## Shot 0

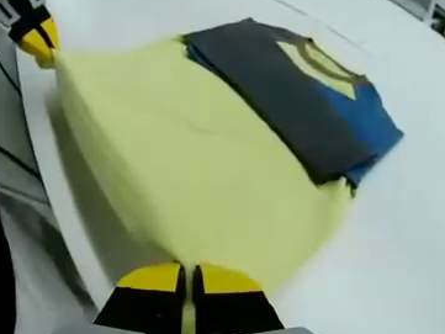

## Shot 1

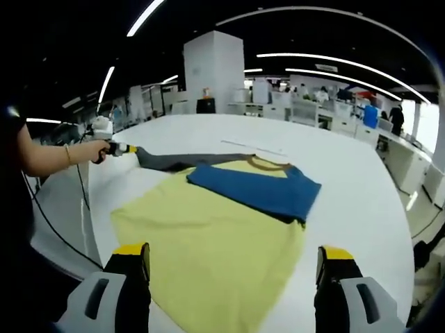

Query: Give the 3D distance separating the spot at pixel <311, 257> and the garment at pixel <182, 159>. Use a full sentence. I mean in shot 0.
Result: Taking depth into account, the spot at pixel <311, 257> and the garment at pixel <182, 159> are 147 millimetres apart.
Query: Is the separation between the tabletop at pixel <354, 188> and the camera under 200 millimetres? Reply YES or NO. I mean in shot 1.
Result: NO
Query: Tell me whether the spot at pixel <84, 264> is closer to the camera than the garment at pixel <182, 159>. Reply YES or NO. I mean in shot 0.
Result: YES
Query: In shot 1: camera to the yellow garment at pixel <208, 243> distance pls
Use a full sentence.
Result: Measured from the camera, the yellow garment at pixel <208, 243> is 214 millimetres away.
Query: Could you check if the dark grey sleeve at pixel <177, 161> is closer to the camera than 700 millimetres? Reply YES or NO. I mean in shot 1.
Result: YES
